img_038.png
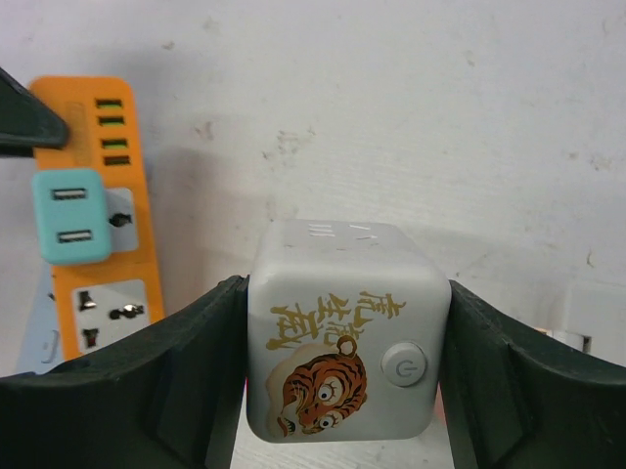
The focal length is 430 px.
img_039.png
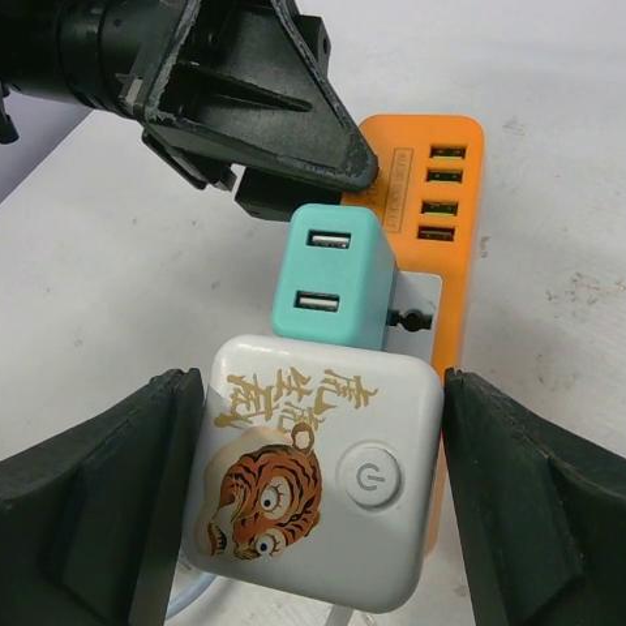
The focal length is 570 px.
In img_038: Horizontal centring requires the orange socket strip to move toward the right.
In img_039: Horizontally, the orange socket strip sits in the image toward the right.
